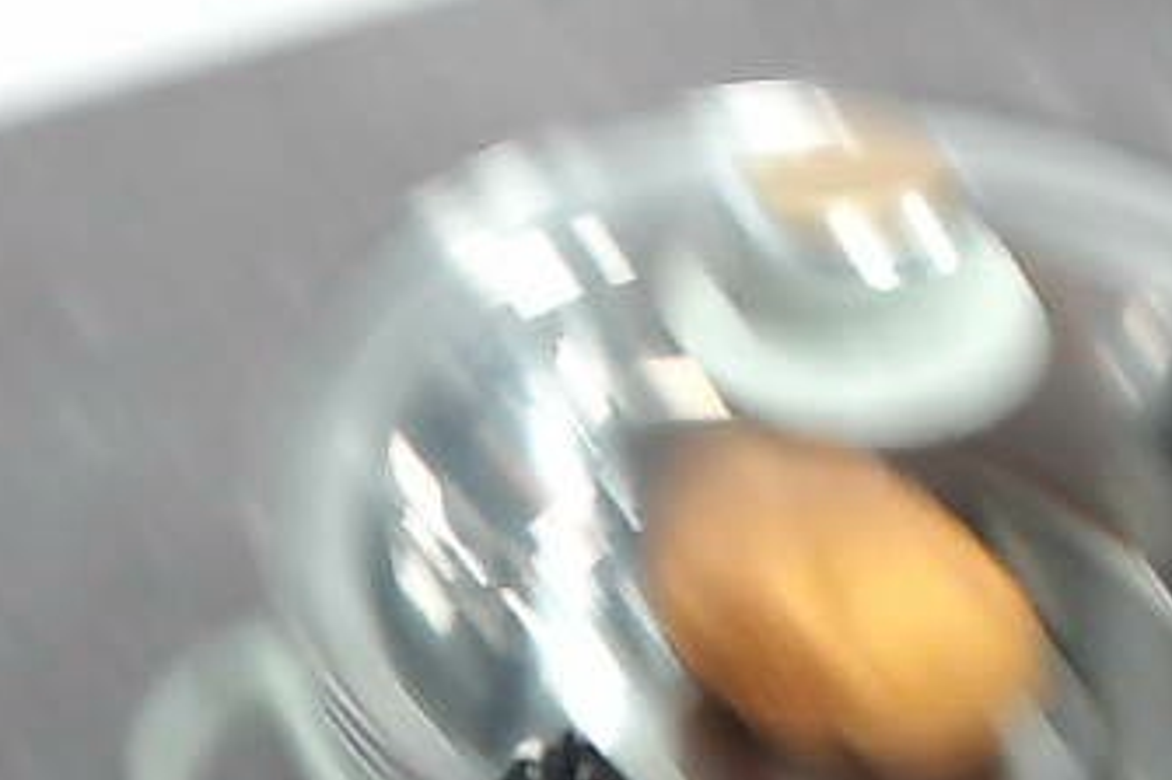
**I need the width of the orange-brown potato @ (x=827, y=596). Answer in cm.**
Approx. 6.7 centimetres.

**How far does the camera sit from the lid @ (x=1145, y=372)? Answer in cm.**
Approx. 38.6 centimetres.

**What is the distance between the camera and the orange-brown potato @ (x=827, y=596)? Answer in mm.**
Approx. 346 millimetres.

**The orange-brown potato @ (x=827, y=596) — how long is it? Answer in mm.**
Approx. 96 millimetres.

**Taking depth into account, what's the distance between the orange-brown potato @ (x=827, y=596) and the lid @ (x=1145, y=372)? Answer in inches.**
Approx. 4.2 inches.

